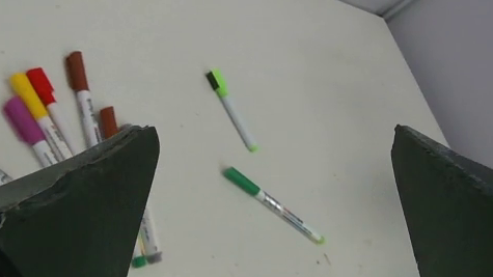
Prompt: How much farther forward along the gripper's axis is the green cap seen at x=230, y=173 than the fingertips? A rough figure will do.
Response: 0.12m

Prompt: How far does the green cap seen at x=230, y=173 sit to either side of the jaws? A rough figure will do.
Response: 0.04m to the left

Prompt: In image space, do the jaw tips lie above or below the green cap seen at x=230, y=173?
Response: above

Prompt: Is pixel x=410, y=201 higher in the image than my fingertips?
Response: no

